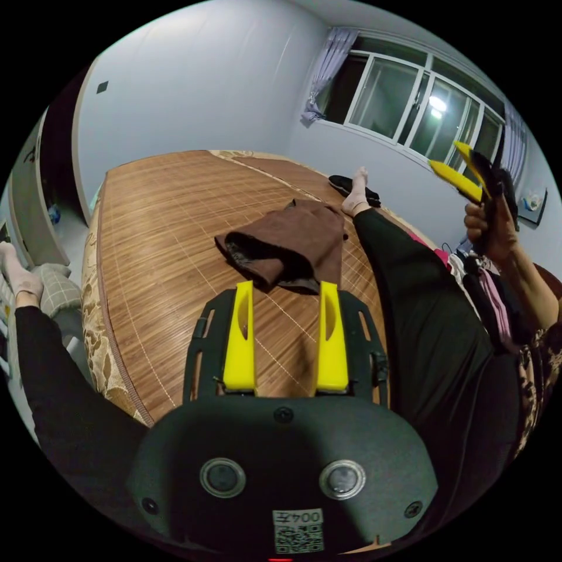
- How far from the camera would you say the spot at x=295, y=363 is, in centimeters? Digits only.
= 22.2
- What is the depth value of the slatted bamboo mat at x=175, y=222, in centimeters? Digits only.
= 35.2
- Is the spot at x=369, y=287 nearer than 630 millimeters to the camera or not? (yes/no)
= yes
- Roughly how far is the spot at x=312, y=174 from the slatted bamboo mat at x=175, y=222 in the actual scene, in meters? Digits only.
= 1.214
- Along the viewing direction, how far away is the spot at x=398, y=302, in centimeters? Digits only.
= 31.9
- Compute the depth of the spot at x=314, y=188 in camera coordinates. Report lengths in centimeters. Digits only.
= 83.3
